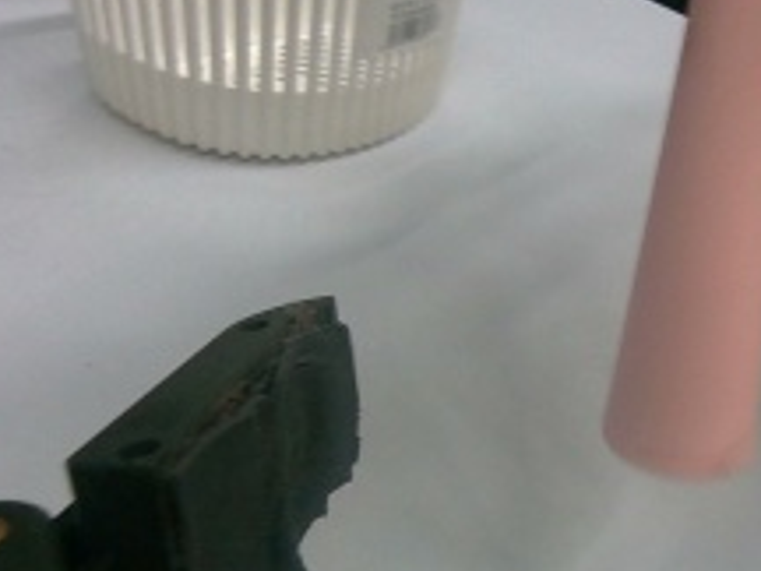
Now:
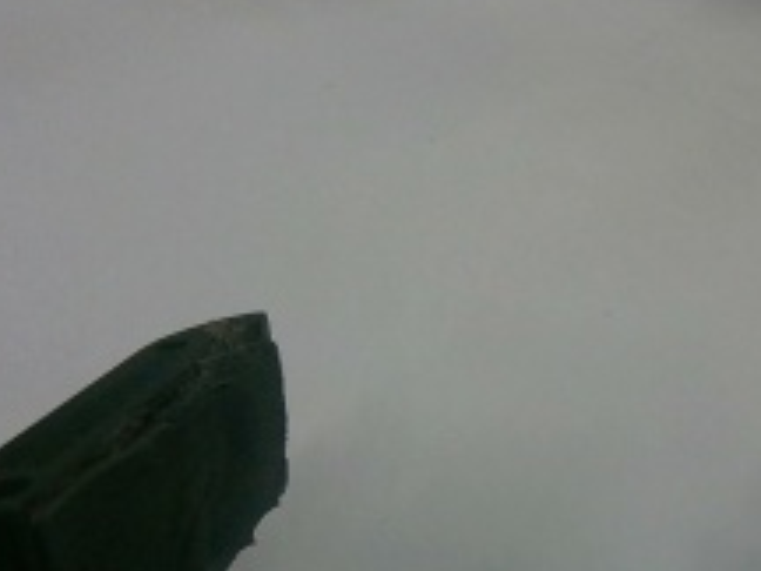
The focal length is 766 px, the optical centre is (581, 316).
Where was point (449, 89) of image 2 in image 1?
hidden
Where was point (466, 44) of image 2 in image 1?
[273, 295]
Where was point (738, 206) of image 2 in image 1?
[574, 523]
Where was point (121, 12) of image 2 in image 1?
out of view
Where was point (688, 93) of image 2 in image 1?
[525, 360]
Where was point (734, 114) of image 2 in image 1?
[574, 388]
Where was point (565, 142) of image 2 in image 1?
[380, 441]
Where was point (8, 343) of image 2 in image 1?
out of view
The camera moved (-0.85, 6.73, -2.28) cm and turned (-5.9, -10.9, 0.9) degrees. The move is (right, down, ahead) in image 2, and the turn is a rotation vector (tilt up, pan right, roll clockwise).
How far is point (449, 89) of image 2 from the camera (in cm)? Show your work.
Match in image 1: hidden, so can't triangulate
Depth by eye ≈ 25.2 cm
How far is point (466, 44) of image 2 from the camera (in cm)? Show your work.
Match in image 1: (273, 295)
Lens distortion: small
With the camera's turn undone = (273, 295) rotated by (5.9, 10.9, -0.9) degrees = (430, 222)
Parallax in y = 222 − 44 = 178 px
Pixels from centre = 222 − 316 = -94 px
Depth = (focal length × move down − pixels from centre × move ahead) ÷ parallax = (766 × 6.73 − (-94) × (-2.28)) ÷ 178 = (5155.18 − 214.32) ÷ 178 = 4940.86 ÷ 178 = 27.8 cm
